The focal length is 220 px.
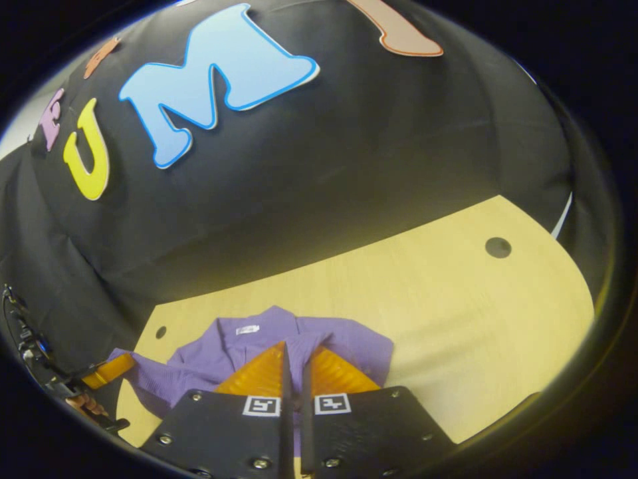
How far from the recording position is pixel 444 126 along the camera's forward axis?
0.885ft

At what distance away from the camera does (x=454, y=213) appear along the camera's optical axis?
391 mm

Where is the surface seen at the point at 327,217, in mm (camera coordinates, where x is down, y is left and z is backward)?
(-45, -15, -382)

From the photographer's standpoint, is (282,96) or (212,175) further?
(212,175)

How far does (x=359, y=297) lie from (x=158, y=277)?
567mm

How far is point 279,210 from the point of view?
369 mm

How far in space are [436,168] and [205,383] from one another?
0.576 meters

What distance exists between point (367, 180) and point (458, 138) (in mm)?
206

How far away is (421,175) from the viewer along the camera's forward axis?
33.1 cm

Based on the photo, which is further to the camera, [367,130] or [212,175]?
[212,175]

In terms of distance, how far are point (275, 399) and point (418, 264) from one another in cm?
33.8

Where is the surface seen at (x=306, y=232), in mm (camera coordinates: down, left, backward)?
(-15, 24, -403)

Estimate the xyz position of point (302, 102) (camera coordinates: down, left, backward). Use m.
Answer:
(-0.224, 0.016, -0.247)

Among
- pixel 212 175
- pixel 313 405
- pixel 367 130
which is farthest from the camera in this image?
pixel 212 175

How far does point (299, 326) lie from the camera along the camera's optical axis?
33.1 cm

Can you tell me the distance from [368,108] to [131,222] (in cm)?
59.2

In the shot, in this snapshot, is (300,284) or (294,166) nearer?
(294,166)

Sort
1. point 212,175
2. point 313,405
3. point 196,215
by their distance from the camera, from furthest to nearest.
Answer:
point 196,215 > point 212,175 > point 313,405

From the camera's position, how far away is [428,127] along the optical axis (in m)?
0.274

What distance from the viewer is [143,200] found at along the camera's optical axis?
0.353 metres

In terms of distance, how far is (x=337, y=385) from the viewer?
79 millimetres

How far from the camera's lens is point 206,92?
0.722 feet

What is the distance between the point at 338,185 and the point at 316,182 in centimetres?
3.7
